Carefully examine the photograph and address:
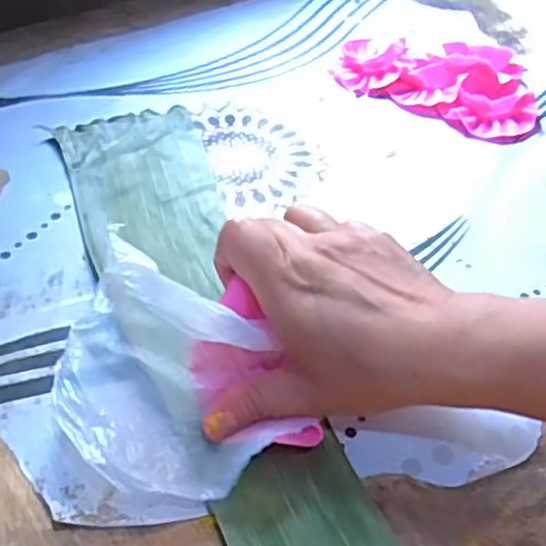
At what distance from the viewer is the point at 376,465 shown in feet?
0.985

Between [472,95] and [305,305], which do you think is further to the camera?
[472,95]

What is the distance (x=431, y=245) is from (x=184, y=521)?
0.211 meters

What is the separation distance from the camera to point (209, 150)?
455 mm

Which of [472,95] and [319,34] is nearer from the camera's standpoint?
[472,95]

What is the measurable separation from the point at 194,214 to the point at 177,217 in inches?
0.41

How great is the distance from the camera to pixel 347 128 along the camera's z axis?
47.9 cm

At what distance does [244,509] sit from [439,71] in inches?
13.98

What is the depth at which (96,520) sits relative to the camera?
0.938ft

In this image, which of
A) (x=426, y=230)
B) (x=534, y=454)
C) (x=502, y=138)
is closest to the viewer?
(x=534, y=454)

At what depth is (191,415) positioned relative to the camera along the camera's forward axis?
0.313 m

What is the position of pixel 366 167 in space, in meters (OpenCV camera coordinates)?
(0.061, -0.069, 0.451)

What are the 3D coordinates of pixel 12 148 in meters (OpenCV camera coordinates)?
(-0.161, -0.077, 0.449)

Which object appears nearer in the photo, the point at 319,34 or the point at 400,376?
the point at 400,376

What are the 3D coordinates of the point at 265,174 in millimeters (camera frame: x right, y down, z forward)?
(-4, -62, 443)

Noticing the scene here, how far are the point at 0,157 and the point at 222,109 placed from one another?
0.481 feet

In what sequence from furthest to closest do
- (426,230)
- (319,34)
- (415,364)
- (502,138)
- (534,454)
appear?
(319,34) → (502,138) → (426,230) → (534,454) → (415,364)

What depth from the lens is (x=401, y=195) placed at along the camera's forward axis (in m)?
0.431

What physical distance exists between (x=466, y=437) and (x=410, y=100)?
278 millimetres

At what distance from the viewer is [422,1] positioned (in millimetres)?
620

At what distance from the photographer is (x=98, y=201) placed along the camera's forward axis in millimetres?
417

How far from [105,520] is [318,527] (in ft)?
0.287

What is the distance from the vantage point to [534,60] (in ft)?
1.825
